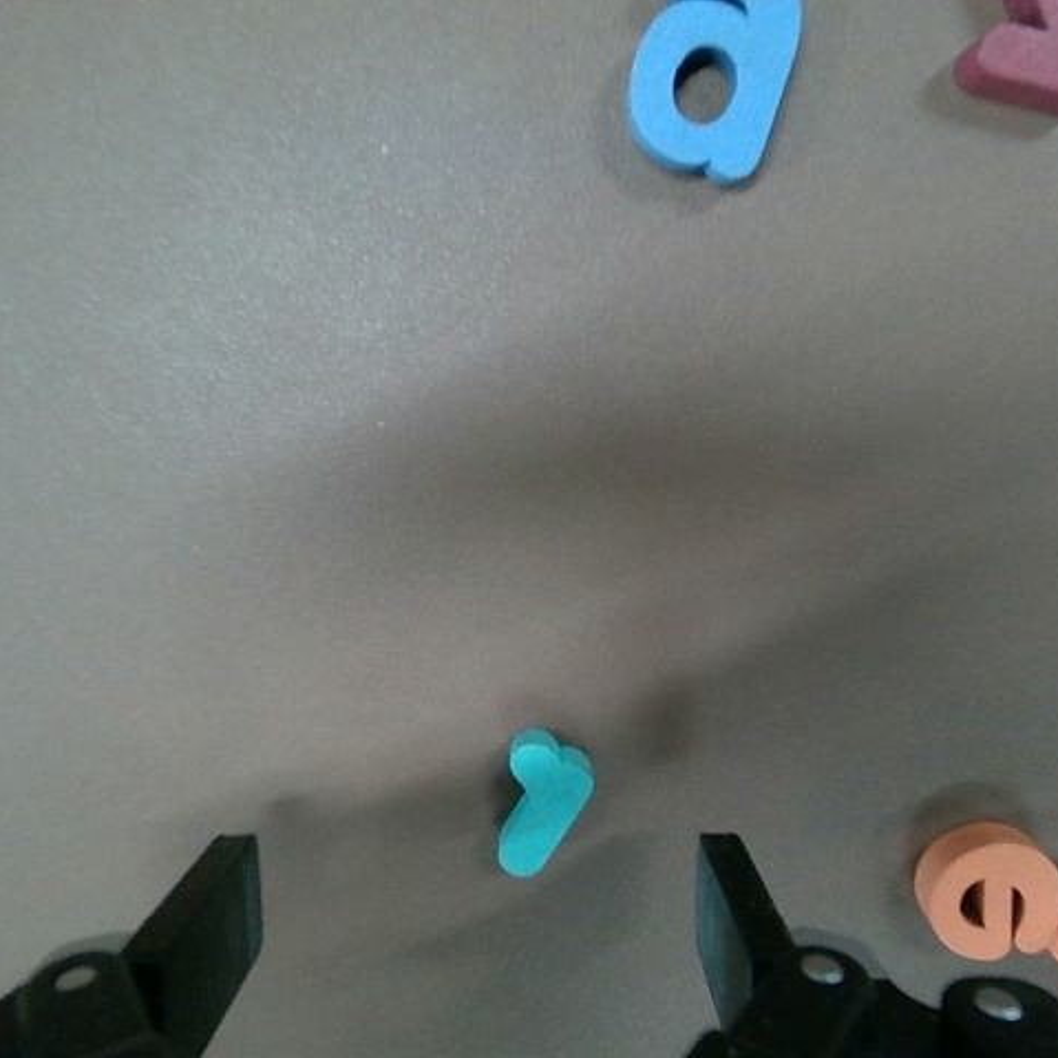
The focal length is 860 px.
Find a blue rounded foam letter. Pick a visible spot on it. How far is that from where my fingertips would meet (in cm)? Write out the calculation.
Where the fingertips would meet: at (478, 861), depth ≈ 16.4 cm
Blue rounded foam letter: at (749, 36), depth ≈ 13.1 cm
Forward = object depth - fingertip depth = 13.1 - 16.4 = -3.3 cm
Right of the fingertips ≈ 4.4 cm
Down from the fingertips ≈ -13.9 cm
Straight-line distance = sqrt(forward^2 + right^2 + down^2) = sqrt((-3.3)^2 + 4.4^2 + (-13.9)^2) = 14.9 cm
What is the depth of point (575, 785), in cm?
15.9
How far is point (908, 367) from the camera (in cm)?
14.9
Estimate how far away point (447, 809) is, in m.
0.17
